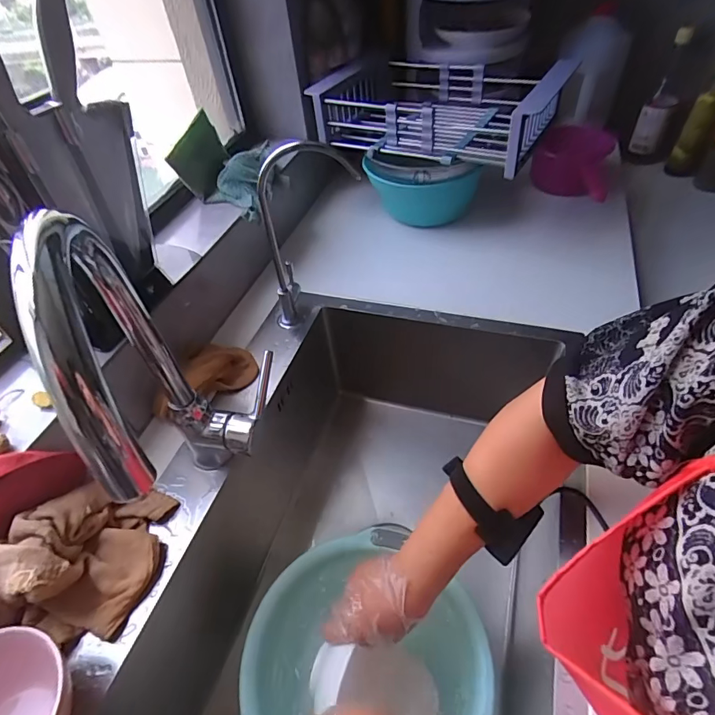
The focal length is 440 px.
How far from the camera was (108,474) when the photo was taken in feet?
0.682

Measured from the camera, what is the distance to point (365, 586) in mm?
436

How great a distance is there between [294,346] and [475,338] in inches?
10.22

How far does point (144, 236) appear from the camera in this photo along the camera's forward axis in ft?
1.903

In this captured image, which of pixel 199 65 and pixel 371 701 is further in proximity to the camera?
pixel 199 65

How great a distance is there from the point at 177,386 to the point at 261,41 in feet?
2.402

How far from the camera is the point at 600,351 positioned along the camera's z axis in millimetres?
351

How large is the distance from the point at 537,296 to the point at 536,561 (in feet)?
1.516

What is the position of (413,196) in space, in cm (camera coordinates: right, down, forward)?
(9.4, -26.7, 73.7)

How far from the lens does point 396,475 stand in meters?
0.757

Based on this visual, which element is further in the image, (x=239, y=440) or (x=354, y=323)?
(x=354, y=323)

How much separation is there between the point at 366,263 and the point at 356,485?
40.5 centimetres

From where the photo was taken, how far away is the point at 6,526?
0.392 m

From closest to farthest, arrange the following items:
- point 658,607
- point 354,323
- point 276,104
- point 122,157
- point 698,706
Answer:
point 698,706 < point 658,607 < point 122,157 < point 354,323 < point 276,104

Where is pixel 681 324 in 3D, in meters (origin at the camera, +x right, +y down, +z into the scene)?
(0.196, -0.020, 0.268)

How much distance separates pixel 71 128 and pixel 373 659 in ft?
2.089

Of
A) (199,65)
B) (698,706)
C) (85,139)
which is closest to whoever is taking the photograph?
(698,706)

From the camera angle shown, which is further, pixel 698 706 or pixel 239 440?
pixel 239 440

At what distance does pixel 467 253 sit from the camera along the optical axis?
820mm

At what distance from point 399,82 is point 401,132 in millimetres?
228

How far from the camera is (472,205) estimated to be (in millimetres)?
816

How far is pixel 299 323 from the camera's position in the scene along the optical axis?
0.670m

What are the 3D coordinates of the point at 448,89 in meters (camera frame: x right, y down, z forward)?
(0.163, -0.478, 0.793)
